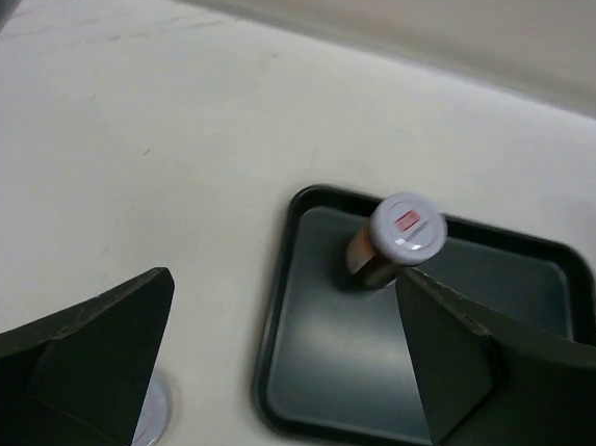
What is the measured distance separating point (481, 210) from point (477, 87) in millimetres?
188

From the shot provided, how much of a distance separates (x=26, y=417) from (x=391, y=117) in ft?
1.61

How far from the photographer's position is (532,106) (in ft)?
1.82

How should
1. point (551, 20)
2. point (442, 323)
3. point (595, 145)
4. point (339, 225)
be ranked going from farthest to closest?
point (595, 145), point (551, 20), point (339, 225), point (442, 323)

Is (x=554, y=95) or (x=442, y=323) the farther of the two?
(x=554, y=95)

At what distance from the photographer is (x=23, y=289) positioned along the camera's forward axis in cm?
35.4

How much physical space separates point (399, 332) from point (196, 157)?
0.28 m

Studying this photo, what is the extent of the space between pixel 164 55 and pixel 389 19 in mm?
282

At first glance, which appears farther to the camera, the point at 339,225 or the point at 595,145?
the point at 595,145

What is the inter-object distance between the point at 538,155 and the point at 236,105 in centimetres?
38.6

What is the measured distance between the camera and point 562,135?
542mm

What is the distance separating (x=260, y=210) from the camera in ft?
1.39

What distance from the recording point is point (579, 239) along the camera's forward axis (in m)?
0.48

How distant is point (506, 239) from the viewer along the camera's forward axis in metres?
0.44

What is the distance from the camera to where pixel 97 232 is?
1.264 feet

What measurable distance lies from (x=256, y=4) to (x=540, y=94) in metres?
0.41

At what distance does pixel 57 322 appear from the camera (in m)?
0.09

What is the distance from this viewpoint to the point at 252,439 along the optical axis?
0.34 metres

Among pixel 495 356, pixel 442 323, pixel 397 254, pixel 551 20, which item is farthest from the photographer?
pixel 551 20

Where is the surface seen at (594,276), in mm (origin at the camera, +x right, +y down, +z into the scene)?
(320, 57, 433)

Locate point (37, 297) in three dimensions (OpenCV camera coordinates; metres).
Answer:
(-0.230, 0.066, 0.353)

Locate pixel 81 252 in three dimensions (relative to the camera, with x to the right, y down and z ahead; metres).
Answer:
(-0.202, 0.027, 0.375)

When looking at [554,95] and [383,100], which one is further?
[554,95]
